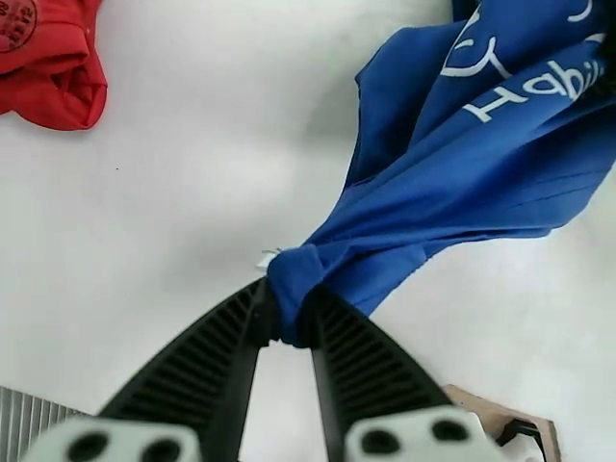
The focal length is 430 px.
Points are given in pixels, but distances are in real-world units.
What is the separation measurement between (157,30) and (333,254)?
0.632 ft

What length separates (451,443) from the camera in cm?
7.4

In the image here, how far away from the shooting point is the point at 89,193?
274mm

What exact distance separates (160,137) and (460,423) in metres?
0.235

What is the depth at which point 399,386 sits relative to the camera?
88 mm

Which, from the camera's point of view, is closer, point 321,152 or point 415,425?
point 415,425

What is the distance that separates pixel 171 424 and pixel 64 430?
0.018 metres

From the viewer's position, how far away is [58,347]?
296 mm

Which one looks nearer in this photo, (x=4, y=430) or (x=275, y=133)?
(x=275, y=133)

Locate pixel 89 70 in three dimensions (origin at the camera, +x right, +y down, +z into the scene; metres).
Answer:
(-0.125, -0.092, 0.250)

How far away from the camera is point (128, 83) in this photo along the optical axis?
0.258 m

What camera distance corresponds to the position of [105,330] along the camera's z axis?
0.949 ft

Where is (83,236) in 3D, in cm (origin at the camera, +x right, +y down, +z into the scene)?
(-14.4, 0.3, 28.0)

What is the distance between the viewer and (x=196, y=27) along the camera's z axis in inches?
9.72

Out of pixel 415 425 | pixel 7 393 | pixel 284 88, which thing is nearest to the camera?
pixel 415 425

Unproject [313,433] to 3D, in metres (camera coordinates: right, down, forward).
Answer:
(0.004, 0.131, 0.283)

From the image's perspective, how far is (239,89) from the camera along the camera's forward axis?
0.821 ft

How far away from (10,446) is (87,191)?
0.640ft

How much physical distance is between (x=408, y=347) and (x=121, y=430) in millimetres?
216

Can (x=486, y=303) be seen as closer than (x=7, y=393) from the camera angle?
Yes

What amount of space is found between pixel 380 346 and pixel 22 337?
0.963 feet

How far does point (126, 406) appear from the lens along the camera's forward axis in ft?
0.273

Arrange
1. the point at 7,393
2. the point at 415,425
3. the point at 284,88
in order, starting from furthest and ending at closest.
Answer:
the point at 7,393 → the point at 284,88 → the point at 415,425
